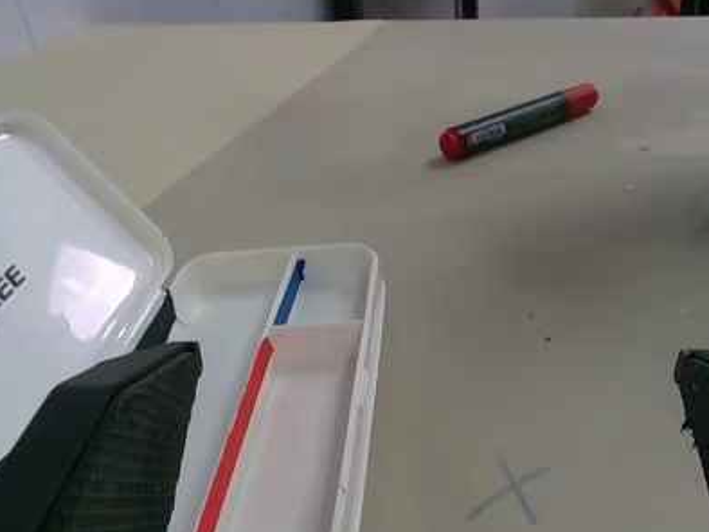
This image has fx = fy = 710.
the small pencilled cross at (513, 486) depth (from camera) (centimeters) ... 20.4
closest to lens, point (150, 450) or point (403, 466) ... point (150, 450)
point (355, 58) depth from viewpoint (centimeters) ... 69.9
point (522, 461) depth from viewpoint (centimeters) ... 21.2
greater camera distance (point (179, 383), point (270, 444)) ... point (270, 444)
